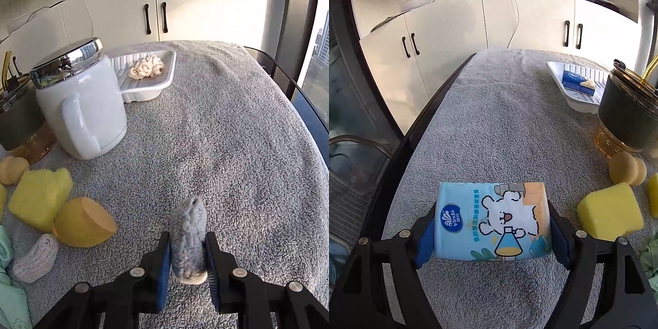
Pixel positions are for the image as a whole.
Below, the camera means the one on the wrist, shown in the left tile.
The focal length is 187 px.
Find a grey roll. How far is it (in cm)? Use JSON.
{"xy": [188, 241], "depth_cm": 10.2}
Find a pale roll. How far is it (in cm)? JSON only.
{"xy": [35, 258], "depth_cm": 10.7}
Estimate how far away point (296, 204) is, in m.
0.15
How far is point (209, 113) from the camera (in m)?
0.23
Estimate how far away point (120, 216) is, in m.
0.15
